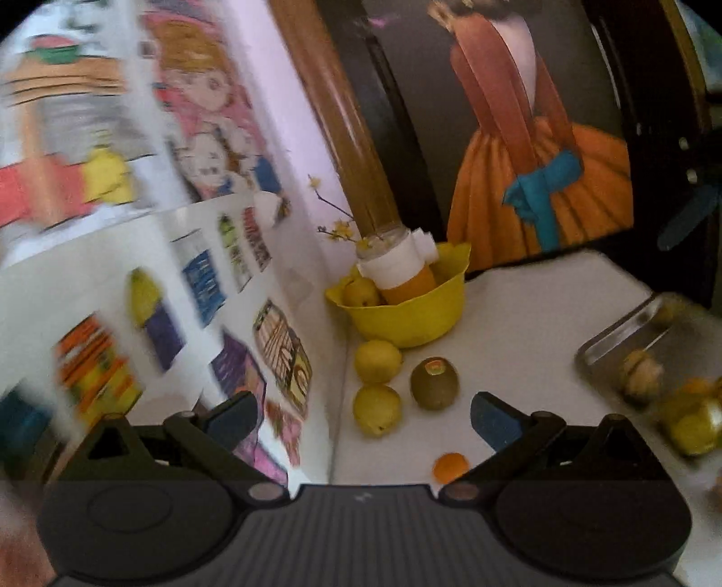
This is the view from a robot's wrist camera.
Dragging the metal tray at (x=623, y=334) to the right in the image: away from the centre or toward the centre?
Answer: away from the centre
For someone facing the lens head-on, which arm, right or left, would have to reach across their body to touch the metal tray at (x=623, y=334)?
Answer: right
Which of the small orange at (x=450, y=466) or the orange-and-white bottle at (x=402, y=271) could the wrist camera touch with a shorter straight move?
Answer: the small orange
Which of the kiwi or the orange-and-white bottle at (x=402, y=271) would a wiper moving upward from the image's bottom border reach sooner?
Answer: the kiwi
